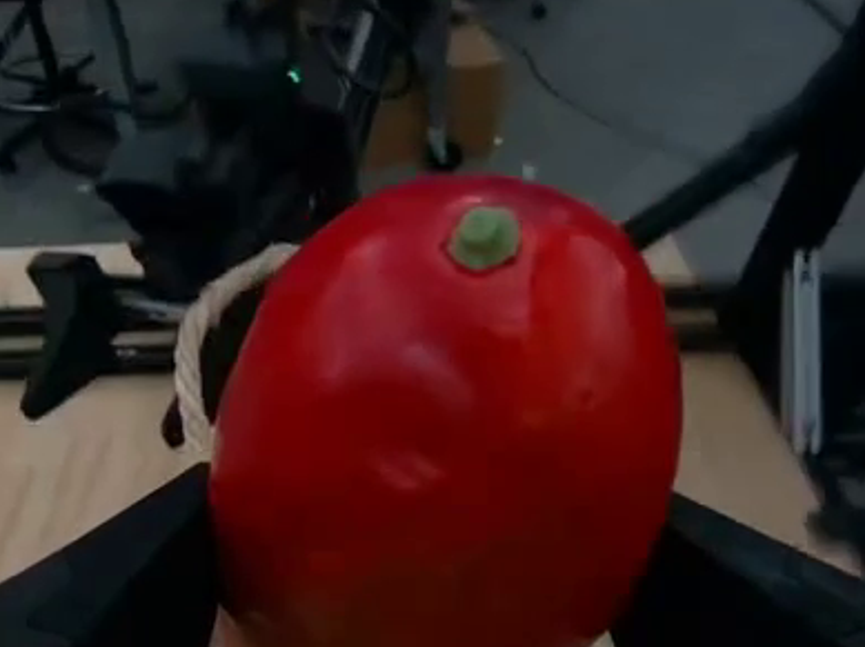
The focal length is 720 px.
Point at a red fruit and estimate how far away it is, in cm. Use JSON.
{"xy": [450, 423], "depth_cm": 7.3}
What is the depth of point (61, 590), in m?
0.07
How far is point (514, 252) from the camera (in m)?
0.07
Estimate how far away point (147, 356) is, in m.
0.61
